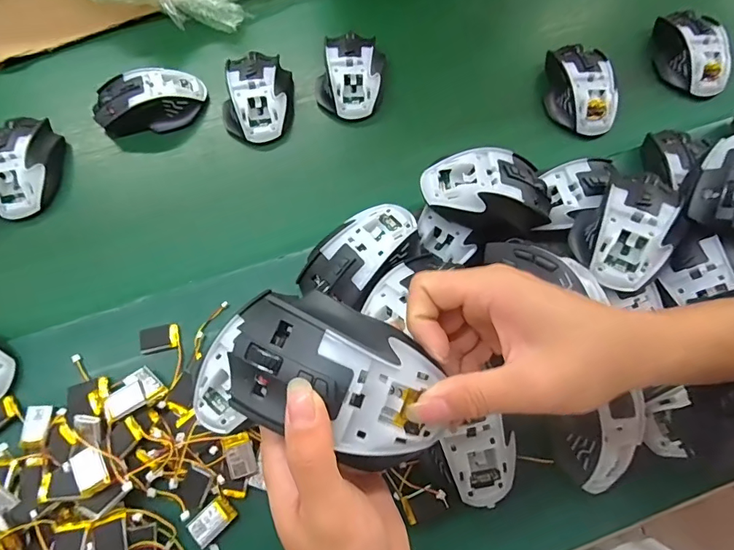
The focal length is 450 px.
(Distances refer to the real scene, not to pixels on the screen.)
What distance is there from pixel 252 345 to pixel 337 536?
9.4cm

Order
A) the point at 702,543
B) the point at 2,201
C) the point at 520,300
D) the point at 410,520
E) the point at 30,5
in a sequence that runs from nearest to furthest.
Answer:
the point at 520,300 < the point at 410,520 < the point at 2,201 < the point at 30,5 < the point at 702,543

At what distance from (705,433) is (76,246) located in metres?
0.532

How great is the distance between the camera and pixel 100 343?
0.394 m

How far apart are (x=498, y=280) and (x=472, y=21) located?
1.860 ft

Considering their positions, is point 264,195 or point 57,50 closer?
point 264,195

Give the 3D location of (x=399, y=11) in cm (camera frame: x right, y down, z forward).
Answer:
(5.1, -41.0, 68.5)

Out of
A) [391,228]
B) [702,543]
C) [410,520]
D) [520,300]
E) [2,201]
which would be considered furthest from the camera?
[702,543]

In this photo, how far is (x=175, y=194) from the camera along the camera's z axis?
461mm

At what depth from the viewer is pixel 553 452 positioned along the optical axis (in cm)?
34.1

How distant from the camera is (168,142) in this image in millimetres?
496

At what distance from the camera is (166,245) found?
0.460 m

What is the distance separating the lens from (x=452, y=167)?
0.382 metres

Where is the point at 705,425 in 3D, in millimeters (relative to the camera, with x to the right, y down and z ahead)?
(192, 85, 263)

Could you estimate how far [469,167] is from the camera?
37.4cm

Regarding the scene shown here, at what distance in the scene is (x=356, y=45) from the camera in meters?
0.495

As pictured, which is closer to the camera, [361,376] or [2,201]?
[361,376]

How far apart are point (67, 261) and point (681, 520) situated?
1.337m

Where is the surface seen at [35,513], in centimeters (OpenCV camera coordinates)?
(-23.5, 16.9, 32.4)

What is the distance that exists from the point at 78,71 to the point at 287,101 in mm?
276

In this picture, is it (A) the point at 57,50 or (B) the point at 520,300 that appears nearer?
(B) the point at 520,300

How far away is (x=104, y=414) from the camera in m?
0.349

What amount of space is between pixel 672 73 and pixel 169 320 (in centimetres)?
60.1
